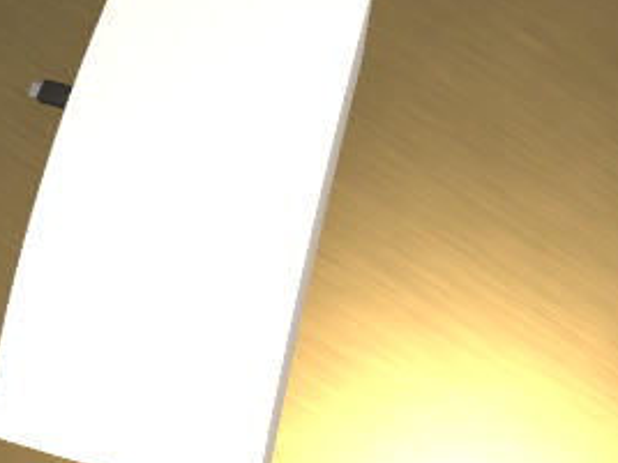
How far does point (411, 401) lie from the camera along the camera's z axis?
0.922 ft

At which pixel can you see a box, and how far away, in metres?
(183, 217), 0.221 metres

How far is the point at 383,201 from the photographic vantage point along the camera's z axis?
302mm

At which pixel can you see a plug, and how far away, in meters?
(51, 93), 0.307 meters

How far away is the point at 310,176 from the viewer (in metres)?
0.223

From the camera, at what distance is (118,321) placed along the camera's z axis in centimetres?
21.3

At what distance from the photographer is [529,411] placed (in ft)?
0.916

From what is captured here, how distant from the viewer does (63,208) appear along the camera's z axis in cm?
22.2

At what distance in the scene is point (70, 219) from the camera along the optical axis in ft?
0.725

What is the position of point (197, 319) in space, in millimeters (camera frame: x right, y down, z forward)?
(-37, 28, 213)

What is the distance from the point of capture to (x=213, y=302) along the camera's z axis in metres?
0.214
